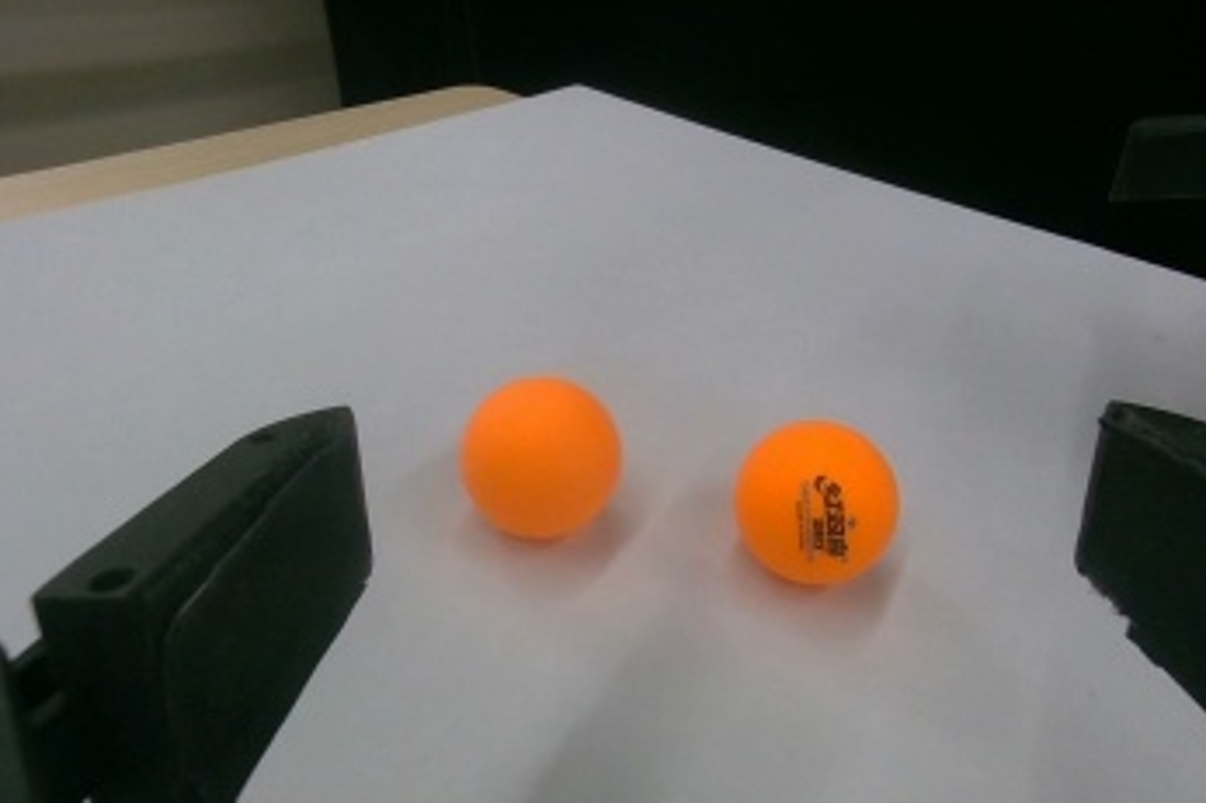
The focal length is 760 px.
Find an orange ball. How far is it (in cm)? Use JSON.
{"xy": [540, 443], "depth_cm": 17.5}
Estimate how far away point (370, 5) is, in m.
1.206
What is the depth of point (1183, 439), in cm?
7.3
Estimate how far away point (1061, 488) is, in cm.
23.9
